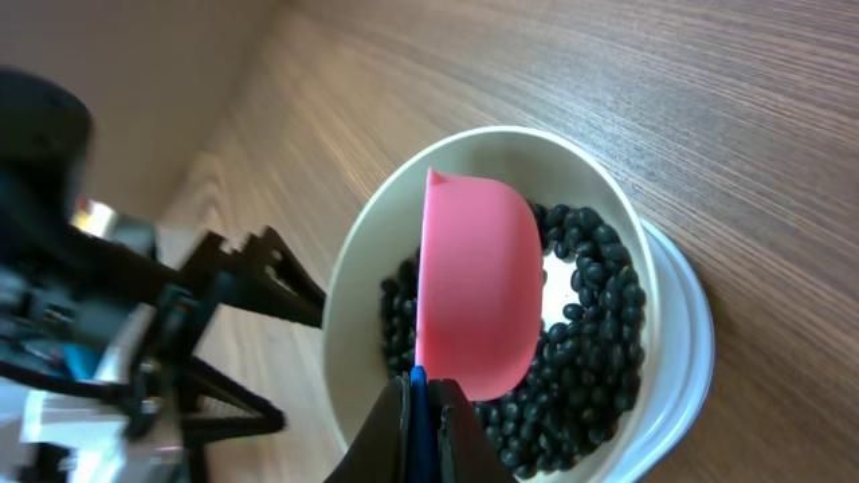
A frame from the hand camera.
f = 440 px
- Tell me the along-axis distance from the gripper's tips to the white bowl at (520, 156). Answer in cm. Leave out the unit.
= 13.0
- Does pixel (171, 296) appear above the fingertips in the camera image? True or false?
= true
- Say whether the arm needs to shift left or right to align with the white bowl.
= right
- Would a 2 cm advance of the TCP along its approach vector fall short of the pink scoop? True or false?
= true
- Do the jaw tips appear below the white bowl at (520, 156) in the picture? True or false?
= true
